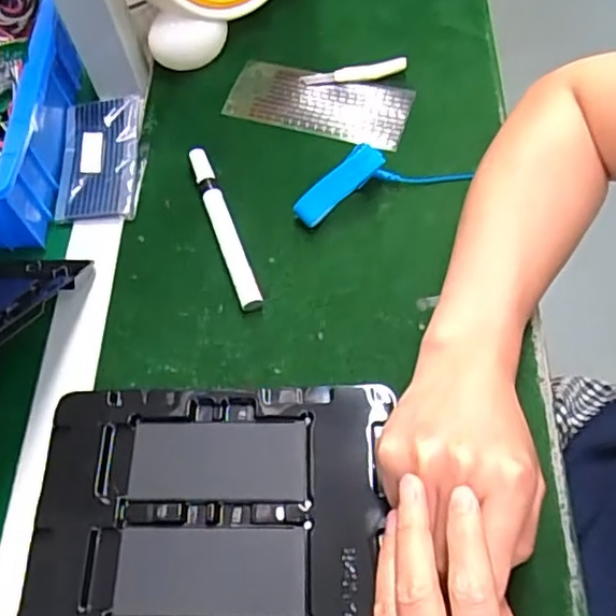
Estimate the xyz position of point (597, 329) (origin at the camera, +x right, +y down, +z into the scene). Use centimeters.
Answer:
(25.3, 1.8, 56.8)

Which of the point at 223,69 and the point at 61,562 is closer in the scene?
the point at 61,562

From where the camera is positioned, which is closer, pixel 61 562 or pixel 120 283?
pixel 61 562

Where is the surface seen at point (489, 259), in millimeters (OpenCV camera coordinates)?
(112, -31, 396)

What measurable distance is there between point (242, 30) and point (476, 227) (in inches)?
11.36

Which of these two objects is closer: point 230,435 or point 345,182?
point 230,435

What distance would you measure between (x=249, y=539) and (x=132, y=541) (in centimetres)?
7.0

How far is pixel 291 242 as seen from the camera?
18.59 inches

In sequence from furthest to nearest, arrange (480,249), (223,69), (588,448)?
(223,69) > (588,448) > (480,249)

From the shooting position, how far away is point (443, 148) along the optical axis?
1.642ft

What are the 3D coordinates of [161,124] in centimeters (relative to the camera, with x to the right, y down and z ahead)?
(-12.2, -15.4, 51.6)

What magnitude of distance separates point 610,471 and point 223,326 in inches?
10.93

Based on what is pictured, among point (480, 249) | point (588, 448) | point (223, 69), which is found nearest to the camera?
point (480, 249)

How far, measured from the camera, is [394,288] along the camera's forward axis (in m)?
0.447

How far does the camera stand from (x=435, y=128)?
509 mm

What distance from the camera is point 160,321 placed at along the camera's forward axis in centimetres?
44.5

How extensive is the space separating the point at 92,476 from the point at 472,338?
0.244 m

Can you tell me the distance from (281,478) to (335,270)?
15.3 cm

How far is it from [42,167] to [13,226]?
0.171ft

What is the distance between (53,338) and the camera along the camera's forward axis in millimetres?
440

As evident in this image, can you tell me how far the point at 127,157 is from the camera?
498mm

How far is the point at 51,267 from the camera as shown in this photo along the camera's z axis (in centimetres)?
46.4

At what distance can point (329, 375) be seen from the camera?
42.4 centimetres
